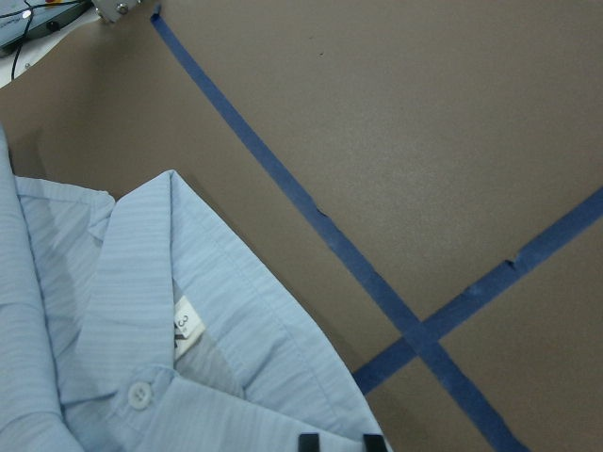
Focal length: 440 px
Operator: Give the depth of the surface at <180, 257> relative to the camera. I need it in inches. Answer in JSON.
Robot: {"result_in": 9.2}
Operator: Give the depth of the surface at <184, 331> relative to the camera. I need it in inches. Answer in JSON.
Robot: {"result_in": 8.3}
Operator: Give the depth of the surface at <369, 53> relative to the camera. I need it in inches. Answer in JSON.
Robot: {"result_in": 11.1}
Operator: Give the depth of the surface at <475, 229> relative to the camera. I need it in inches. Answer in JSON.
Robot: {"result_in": 7.8}
